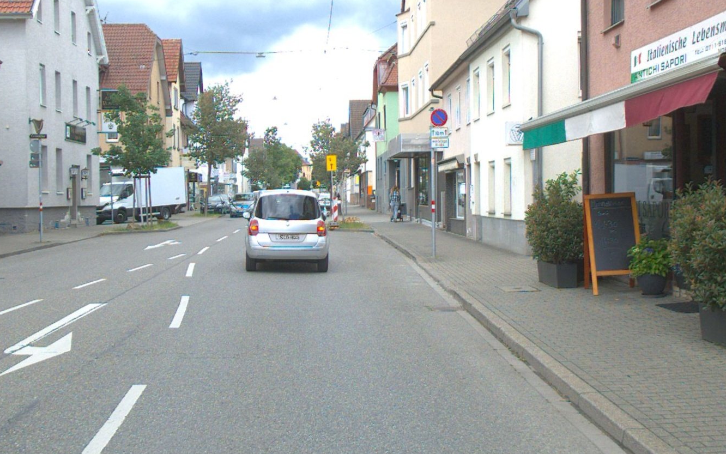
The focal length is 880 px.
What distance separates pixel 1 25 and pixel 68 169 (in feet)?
24.4

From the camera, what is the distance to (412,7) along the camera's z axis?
4199 cm

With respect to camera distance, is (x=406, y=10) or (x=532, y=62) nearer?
(x=532, y=62)

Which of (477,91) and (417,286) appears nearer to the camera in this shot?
(417,286)

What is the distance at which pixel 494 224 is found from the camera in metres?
23.4

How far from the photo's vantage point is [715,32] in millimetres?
10555

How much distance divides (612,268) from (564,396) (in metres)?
5.97

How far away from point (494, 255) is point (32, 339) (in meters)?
12.6

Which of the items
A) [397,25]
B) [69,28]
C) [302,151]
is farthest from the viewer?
[302,151]

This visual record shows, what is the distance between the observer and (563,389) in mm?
7234

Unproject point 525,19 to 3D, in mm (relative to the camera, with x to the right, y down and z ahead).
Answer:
(3631, -4407, 19635)

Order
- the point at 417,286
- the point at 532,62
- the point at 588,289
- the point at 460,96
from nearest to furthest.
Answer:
the point at 588,289, the point at 417,286, the point at 532,62, the point at 460,96

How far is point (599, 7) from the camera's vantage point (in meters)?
14.7

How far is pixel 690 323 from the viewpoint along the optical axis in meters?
9.44

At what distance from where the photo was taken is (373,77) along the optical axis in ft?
212

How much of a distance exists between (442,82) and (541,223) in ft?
58.4

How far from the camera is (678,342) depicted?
8.45 meters

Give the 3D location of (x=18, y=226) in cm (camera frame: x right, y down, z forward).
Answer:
(-1317, -1, 3331)

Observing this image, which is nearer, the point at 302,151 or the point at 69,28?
the point at 69,28

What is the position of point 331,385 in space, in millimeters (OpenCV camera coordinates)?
(-254, 1216, 7137)

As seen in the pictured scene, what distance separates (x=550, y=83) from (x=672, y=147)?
5.45 m

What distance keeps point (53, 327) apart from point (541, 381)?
18.3ft

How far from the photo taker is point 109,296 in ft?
42.6
